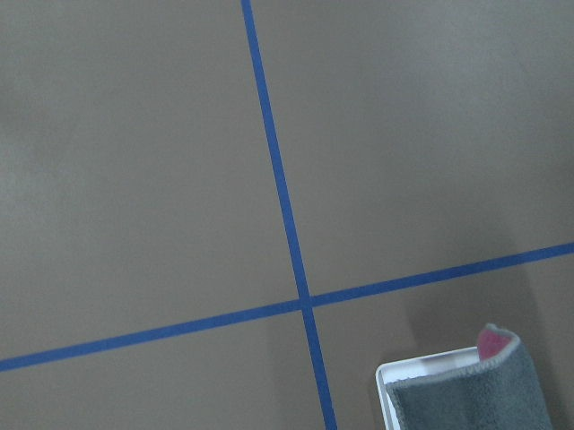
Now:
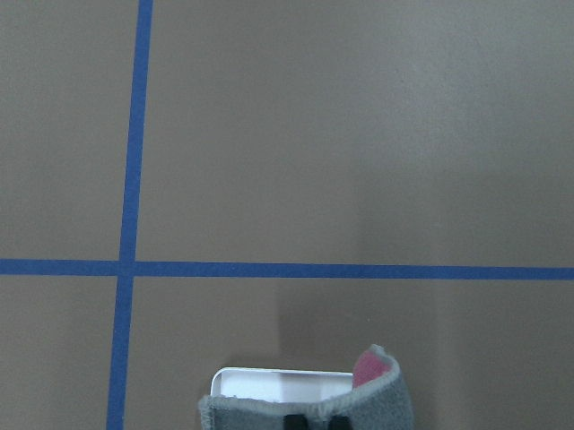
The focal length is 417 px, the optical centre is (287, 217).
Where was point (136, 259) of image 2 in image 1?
[310, 294]
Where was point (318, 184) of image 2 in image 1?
[419, 214]
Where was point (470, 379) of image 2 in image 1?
[569, 333]
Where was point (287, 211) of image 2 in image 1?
[402, 239]
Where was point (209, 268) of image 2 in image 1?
[359, 291]
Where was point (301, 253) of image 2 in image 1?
[420, 267]
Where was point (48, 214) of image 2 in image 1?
[246, 278]
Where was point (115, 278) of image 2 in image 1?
[300, 311]
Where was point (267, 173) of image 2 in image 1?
[381, 215]
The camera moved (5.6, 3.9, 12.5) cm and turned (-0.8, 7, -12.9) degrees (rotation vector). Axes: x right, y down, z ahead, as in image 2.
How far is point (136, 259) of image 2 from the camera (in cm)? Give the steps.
Same point in image 1: (310, 294)
Lens distortion: small
With the camera's turn undone = (310, 294) rotated by (0.8, -7, 12.9) degrees = (242, 286)
Shift in x = 242 - 136 = 106 px
Pixels from centre = 242 - 287 = -45 px
Depth = (focal length × move right - pixels from centre × move ahead) / shift = (417 × 5.6 - (-45) × 12.5) / 106 = (2335.2 - (-562.5)) / 106 = 2897.7 / 106 = 27.3 cm
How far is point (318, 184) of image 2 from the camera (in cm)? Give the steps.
Same point in image 1: (419, 214)
Lens distortion: small
With the camera's turn undone = (419, 214) rotated by (0.8, -7, 12.9) degrees = (363, 231)
Shift in y = 231 - 184 = 47 px
Pixels from centre = 231 - 217 = 14 px
Depth = (focal length × move down - pixels from centre × move ahead) / shift = (417 × 3.9 - 14 × 12.5) / 47 = (1626.3 - 175) / 47 = 1451.3 / 47 = 30.9 cm
